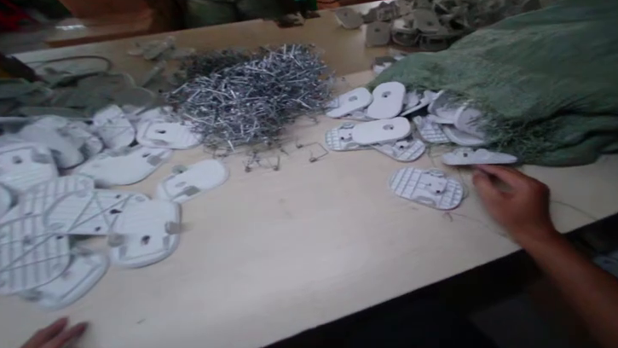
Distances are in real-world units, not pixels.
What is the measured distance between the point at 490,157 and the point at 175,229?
52.8 cm

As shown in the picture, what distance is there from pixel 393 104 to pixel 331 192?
275 mm

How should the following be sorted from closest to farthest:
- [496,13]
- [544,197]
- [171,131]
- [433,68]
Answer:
[544,197] < [433,68] < [171,131] < [496,13]

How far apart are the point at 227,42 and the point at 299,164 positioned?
71.4 cm

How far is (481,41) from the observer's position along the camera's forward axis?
52.1cm

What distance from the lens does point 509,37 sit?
482 millimetres

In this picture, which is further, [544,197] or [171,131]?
[171,131]

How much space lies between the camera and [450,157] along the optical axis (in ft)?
1.548

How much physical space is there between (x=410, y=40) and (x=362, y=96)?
0.400 m

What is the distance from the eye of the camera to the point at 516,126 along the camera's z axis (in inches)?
16.48

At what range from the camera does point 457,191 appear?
0.451 m

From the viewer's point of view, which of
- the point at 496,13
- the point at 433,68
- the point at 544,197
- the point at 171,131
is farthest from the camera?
the point at 496,13

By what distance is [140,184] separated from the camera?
0.552 metres

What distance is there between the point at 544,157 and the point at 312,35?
2.735 feet

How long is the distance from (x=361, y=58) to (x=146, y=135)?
61.9cm

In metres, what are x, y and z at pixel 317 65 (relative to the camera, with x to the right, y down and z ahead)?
(0.017, -0.302, 0.523)

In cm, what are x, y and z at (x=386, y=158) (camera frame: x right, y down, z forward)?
(14.7, -3.8, 50.1)

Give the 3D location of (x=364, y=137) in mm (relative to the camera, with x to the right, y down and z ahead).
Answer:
(112, -96, 523)

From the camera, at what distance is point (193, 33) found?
92.7cm

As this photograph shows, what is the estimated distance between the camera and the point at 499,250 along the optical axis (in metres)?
0.407

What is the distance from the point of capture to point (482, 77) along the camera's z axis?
42.8cm

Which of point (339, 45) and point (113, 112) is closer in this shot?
point (113, 112)

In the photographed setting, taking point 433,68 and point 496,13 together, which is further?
point 496,13
